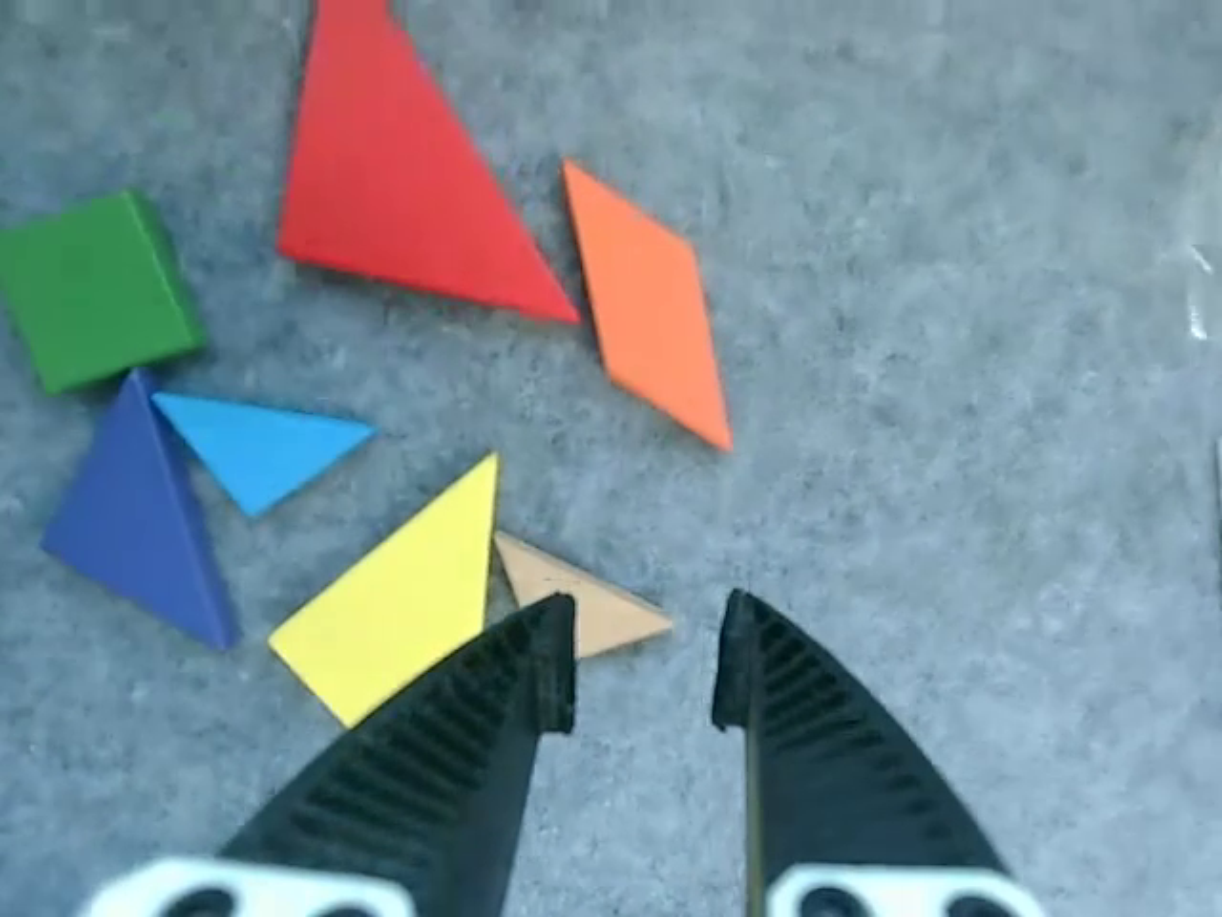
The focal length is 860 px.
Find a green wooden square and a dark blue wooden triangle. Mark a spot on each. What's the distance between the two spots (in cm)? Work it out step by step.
Green wooden square: at (90, 285), depth ≈ 18.7 cm
Dark blue wooden triangle: at (125, 526), depth ≈ 19.4 cm
Offset across the image ≈ 5.3 cm
Depth offset = 19.4 − 18.7 = 0.7 cm
Distance = √(offset across the image² + depth offset²) = √(5.3² + 0.7²) = 5.3 cm
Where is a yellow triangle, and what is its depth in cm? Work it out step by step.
Pixel: (405, 606)
Opposite edges: (308, 687), (490, 538)
Apparent size = √((490 − 308)² + (687 − 538)²) = 235 px
True size ≈ 5.5 cm
Depth = focal length × true size / apparent size = 860 × 5.5 / 235 = 20.1 cm
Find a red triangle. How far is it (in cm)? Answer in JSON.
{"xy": [392, 199], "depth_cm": 19.0}
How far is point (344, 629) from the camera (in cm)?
20.1
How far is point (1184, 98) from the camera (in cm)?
21.2
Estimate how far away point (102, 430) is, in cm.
19.1
